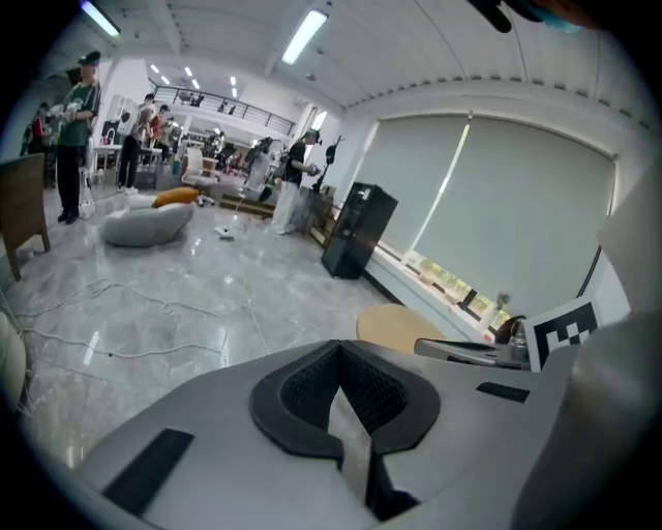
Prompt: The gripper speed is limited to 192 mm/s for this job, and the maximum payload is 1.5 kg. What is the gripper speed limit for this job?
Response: 192 mm/s

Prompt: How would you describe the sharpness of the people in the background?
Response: Soft and somewhat blurry

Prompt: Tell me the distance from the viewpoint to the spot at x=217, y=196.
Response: 2.50 metres.

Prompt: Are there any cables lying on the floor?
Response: Yes, white cables

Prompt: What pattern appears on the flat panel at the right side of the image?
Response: A black-and-white checkered pattern

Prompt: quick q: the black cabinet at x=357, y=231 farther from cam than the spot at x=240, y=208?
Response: No.

